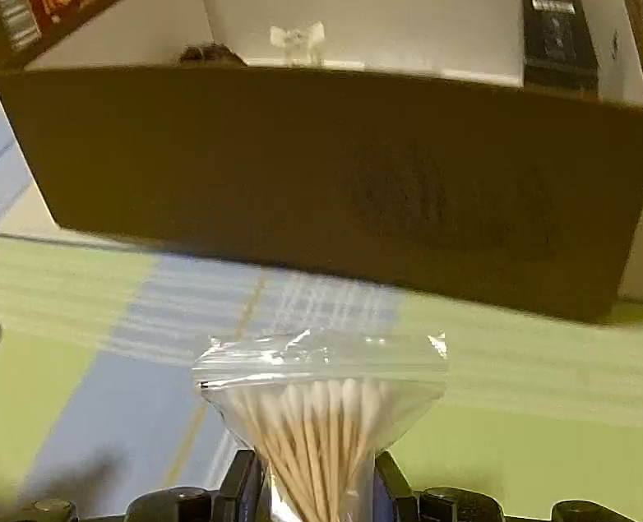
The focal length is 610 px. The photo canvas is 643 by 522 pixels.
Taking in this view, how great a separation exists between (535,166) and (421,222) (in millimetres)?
62

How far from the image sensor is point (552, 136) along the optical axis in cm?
22.4

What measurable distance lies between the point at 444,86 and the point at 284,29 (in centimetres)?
31.1

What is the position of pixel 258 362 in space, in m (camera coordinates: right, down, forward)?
(-0.016, 0.026, 0.154)

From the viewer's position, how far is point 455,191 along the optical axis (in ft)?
0.846

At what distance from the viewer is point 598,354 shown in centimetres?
26.7

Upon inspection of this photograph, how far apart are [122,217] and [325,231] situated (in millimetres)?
130

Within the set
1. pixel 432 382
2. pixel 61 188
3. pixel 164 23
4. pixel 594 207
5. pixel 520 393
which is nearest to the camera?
pixel 432 382

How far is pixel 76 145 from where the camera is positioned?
320mm

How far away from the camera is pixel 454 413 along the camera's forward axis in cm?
25.4

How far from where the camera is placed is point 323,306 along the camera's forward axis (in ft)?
1.021

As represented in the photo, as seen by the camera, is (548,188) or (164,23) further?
(164,23)

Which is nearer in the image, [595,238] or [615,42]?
[595,238]

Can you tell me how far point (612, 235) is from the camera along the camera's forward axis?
243 millimetres

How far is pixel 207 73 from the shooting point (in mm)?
258

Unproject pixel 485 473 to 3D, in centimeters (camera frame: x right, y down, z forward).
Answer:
(6.7, 8.5, 23.0)

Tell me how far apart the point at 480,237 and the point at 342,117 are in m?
0.082

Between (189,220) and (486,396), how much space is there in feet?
0.597

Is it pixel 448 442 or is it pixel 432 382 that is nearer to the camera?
pixel 432 382

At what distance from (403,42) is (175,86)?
0.846ft

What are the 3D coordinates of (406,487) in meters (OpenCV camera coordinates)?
(0.016, 0.042, 0.109)

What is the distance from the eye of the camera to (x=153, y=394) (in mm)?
278

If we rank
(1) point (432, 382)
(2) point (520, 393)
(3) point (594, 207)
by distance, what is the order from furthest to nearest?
(2) point (520, 393), (3) point (594, 207), (1) point (432, 382)
